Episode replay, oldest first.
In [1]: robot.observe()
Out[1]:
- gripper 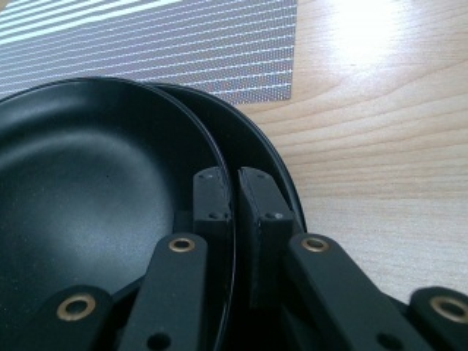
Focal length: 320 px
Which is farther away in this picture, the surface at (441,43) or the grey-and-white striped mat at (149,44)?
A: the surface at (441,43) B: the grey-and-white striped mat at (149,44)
B
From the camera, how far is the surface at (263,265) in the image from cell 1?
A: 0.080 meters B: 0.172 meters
A
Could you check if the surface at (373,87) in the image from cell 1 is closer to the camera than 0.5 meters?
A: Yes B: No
A
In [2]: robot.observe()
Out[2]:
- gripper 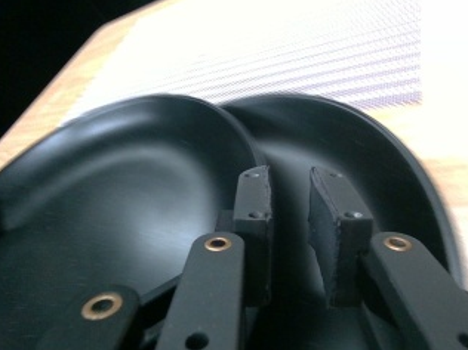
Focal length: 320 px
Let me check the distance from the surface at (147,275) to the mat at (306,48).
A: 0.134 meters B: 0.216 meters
B
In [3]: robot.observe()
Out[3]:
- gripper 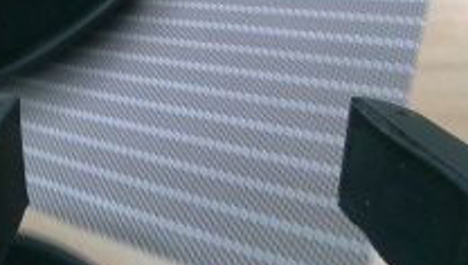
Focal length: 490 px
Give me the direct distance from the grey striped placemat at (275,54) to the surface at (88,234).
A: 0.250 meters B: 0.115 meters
B
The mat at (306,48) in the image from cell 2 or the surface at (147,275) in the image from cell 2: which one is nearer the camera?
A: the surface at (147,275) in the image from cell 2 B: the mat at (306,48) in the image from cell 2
A
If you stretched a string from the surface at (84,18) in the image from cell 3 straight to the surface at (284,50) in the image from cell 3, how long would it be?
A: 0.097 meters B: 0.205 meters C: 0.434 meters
A
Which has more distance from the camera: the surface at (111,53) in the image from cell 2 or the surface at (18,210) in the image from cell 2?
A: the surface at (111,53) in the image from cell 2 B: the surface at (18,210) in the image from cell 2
A
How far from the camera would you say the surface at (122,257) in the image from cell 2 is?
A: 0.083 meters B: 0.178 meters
B
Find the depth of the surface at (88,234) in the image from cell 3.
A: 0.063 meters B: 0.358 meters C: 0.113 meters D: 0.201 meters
D
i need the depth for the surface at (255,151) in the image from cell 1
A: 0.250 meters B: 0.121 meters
B
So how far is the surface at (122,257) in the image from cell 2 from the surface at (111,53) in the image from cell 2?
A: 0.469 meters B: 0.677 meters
A
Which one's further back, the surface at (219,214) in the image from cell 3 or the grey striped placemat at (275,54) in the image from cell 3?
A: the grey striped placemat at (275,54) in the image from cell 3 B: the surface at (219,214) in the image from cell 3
A
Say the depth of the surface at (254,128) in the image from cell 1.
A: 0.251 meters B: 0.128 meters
B
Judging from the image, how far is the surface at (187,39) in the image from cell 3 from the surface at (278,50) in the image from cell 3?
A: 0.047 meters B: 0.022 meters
A
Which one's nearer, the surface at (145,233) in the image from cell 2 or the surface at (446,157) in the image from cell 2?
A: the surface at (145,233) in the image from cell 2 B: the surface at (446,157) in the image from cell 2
B
